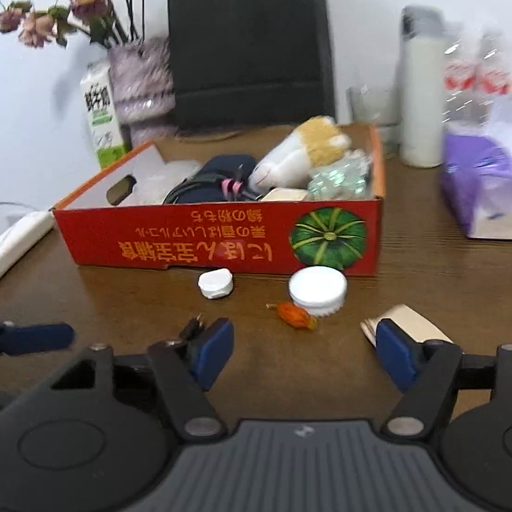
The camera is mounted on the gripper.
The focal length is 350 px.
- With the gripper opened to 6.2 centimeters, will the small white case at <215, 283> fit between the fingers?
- yes
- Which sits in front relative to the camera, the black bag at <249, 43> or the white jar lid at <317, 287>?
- the white jar lid
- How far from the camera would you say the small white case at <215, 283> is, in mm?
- ~264 millimeters
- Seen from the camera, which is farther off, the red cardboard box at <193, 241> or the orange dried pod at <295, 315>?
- the red cardboard box
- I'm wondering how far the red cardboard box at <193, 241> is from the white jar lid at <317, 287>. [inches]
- ~4.4 inches
